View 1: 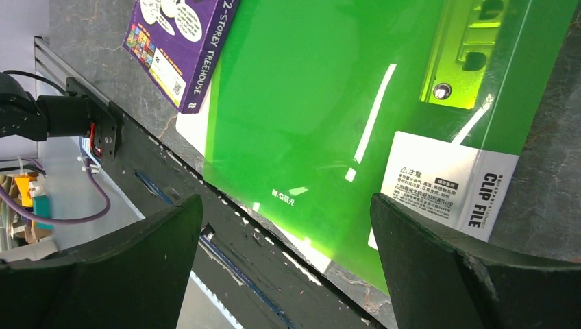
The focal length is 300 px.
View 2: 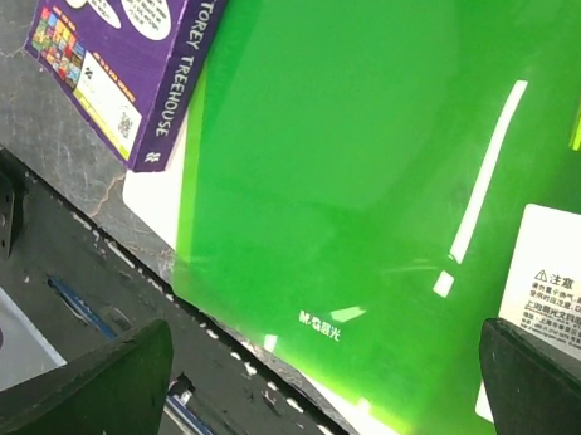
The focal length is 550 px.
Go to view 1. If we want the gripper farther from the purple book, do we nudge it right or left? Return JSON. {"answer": "right"}
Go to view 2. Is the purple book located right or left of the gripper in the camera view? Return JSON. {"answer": "left"}
